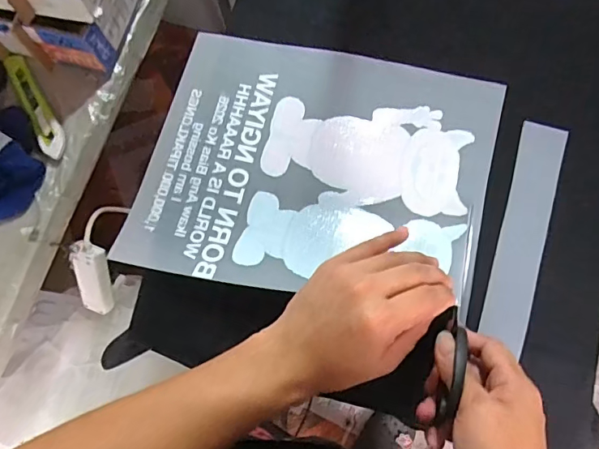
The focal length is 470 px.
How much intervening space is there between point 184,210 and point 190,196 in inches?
0.55

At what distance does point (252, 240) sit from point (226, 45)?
0.199 meters

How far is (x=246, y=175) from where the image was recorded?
0.440 meters

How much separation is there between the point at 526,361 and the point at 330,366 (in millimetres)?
188

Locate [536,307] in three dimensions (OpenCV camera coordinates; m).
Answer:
(0.204, 0.072, 0.391)

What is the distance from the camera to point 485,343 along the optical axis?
348mm

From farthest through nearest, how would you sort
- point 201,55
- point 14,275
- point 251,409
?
point 14,275, point 201,55, point 251,409

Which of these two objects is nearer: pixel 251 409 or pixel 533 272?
pixel 251 409

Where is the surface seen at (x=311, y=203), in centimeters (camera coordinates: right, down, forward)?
(1.2, -2.0, 43.0)

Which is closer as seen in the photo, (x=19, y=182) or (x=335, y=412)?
(x=19, y=182)

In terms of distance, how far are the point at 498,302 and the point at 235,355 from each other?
22.7 cm

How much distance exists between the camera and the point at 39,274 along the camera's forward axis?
1.967 feet

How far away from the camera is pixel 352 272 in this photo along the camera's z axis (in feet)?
1.045

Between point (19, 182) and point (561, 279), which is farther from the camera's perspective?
point (19, 182)

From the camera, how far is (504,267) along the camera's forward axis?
1.320 ft

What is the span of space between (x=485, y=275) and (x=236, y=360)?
8.78 inches

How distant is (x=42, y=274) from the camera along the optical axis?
1.981 feet

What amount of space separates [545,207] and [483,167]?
2.61 inches

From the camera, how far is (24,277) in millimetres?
576

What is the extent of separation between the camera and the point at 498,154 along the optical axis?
42.7 centimetres

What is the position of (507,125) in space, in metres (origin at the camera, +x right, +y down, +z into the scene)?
(0.198, -0.094, 0.434)

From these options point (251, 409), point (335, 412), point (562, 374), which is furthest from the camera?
point (335, 412)

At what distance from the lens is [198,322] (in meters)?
0.472
